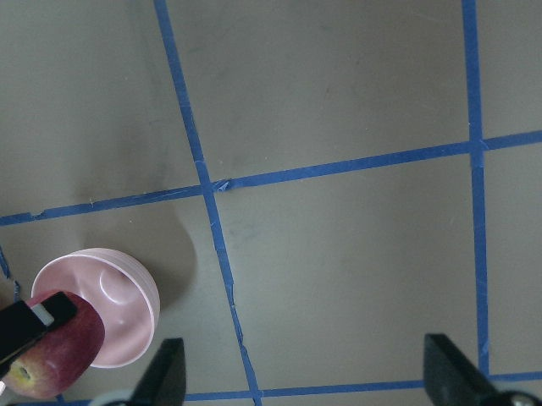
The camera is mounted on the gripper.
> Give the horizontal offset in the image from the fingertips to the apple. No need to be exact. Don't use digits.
Seventeen centimetres to the left.
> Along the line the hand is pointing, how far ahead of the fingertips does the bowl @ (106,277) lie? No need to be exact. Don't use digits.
Twenty-four centimetres.
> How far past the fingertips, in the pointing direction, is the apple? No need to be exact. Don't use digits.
Eleven centimetres.
